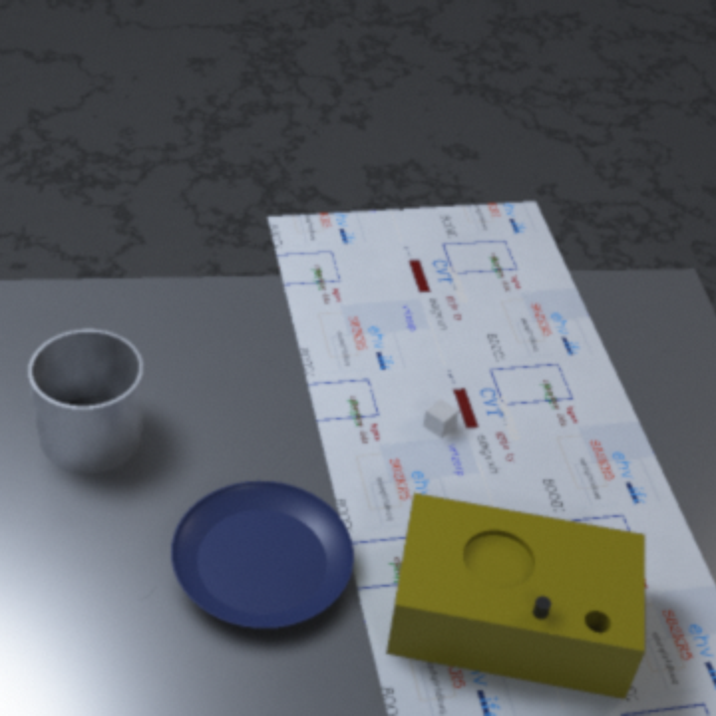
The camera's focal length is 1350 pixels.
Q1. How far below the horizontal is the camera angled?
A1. 44 deg.

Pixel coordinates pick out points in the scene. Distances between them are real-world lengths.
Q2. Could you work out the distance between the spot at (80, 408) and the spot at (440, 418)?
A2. 28.6 cm.

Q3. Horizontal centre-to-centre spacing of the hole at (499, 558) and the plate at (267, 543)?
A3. 16.5 cm.

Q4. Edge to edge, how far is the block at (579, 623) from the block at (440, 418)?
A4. 11.0 cm.

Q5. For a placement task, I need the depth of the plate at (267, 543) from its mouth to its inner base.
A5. 1.1 cm.

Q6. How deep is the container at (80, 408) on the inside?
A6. 7.0 cm.

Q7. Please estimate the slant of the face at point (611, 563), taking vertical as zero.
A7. 90 deg.

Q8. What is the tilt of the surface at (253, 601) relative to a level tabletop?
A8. 0 deg.

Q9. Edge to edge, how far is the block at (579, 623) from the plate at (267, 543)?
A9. 3.4 cm.

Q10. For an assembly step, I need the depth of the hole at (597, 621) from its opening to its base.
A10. 1.8 cm.

